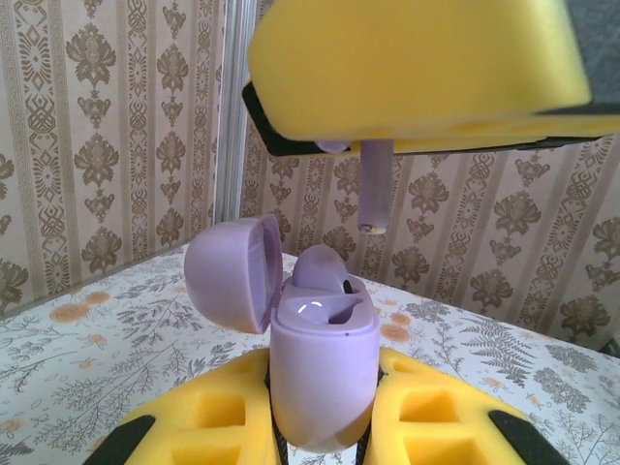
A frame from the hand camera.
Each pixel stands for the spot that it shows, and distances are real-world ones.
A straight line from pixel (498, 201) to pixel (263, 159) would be 17 inches long.
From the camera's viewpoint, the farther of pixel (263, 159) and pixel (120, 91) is pixel (263, 159).
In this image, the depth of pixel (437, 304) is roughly 24 inches.
